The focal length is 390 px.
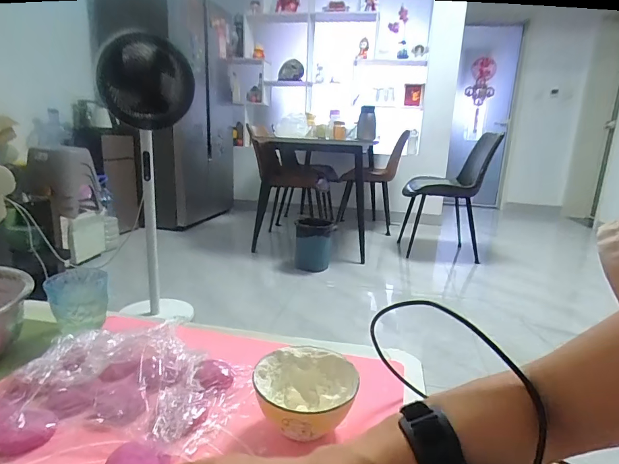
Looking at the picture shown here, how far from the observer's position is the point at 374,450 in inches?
11.32

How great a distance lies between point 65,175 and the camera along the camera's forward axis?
1.985 m

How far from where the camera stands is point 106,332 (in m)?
0.555

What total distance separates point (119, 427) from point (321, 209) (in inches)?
96.04

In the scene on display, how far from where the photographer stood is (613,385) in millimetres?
265

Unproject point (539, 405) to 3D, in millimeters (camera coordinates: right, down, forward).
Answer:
(177, 134, 299)

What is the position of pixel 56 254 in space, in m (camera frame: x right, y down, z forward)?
(-0.990, 0.089, 1.521)

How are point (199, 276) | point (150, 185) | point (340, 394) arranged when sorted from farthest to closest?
point (199, 276) > point (150, 185) > point (340, 394)

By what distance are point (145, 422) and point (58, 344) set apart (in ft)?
0.652

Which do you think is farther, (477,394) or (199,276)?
(199,276)

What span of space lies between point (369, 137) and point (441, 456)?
2723mm

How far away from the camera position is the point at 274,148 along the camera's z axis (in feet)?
7.622

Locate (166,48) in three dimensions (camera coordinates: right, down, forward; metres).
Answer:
(-0.458, -0.588, 1.245)

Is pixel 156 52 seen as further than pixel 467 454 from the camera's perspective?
Yes

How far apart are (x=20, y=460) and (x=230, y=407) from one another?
20.6 centimetres

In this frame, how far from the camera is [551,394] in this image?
0.295m

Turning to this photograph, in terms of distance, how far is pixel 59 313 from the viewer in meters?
0.585

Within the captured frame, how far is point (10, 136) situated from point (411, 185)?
230.2 cm

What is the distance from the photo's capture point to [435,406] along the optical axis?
0.312m

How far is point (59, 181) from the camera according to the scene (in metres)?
2.029

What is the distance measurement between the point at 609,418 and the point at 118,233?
2.514 meters

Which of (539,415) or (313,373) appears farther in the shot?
(313,373)

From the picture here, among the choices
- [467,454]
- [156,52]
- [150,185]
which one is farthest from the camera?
[150,185]
